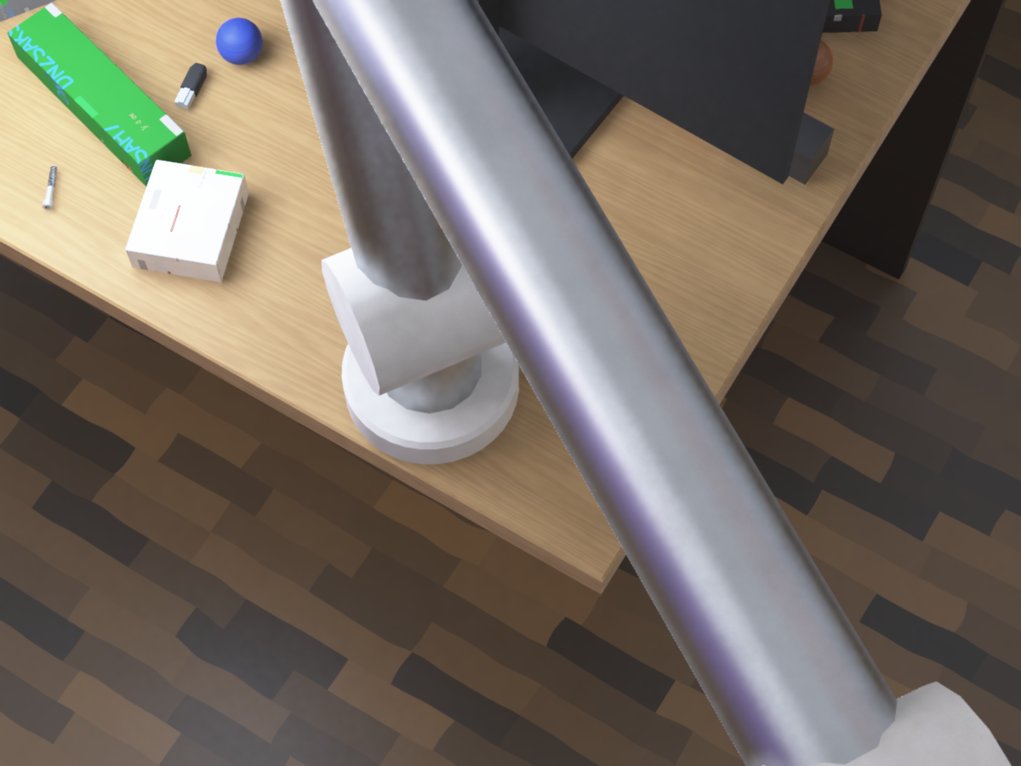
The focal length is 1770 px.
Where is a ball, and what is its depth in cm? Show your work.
Position in the image: (239, 41)
Edge pixels: (215, 41), (262, 41)
Apparent span = 262 - 215 = 47 px
Real span ≈ 3.9 cm
Depth = focal length * real span / apparent span = 1770 * 3.9 / 47 = 146.9 cm
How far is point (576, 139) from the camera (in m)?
1.478
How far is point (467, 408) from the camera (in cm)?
133.8
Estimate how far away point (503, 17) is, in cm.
140.4
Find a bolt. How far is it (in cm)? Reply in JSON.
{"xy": [50, 190], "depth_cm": 146.2}
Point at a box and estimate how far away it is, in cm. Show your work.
Position in the image: (188, 220)
Edge pixels: (171, 274), (203, 168)
Apparent span = sqrt((203 - 171)^2 + (274 - 168)^2) = 111 px
Real span ≈ 9.2 cm
Depth = focal length * real span / apparent span = 1770 * 9.2 / 111 = 146.7 cm
